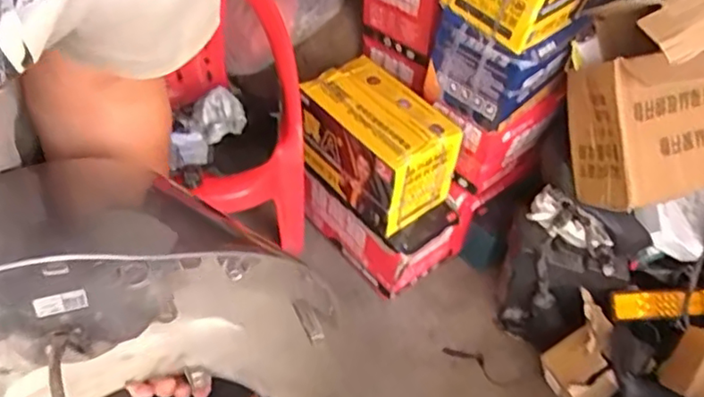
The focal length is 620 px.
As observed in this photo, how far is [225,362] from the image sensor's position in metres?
0.664

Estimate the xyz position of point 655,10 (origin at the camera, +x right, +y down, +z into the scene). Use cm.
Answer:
(53.9, -33.4, 109.3)

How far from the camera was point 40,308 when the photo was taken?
0.381 meters

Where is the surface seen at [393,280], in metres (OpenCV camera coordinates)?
(0.095, 0.187, 1.411)

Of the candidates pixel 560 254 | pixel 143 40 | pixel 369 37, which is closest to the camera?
pixel 143 40

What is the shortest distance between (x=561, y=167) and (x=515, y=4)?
0.400 meters

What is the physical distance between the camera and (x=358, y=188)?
135.6 centimetres

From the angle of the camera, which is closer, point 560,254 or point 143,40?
point 143,40

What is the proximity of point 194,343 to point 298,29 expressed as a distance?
1055 mm

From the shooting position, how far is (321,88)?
4.458 feet

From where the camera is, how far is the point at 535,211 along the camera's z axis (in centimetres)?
131.2

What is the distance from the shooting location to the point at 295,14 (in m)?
1.515

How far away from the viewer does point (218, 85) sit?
135.7cm

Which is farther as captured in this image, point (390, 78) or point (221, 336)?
point (390, 78)

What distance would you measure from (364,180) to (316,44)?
449mm

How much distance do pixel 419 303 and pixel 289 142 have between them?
486 mm

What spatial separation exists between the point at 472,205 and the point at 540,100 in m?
0.288

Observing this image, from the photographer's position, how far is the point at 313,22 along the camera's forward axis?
4.993ft

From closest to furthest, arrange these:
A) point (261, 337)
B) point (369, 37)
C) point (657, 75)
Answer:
1. point (261, 337)
2. point (657, 75)
3. point (369, 37)

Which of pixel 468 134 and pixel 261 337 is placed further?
pixel 468 134

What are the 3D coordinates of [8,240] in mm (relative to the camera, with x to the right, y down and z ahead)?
(-188, 23, 337)

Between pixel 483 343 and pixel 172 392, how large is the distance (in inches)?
36.17

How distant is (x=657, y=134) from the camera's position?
1186 millimetres
